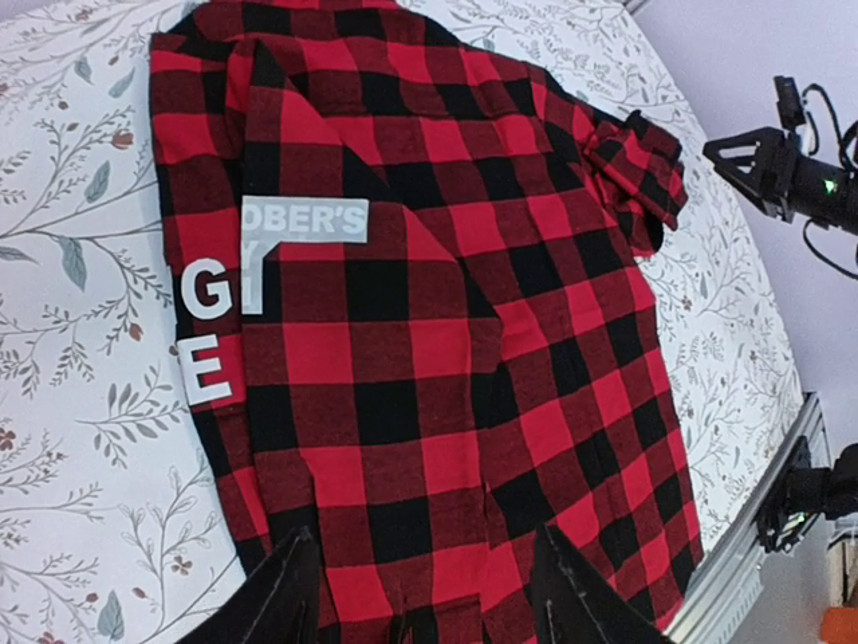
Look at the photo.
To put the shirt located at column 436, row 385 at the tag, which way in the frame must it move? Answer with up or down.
Up.
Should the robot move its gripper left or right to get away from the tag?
Right.
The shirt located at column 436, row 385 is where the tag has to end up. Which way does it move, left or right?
Right.
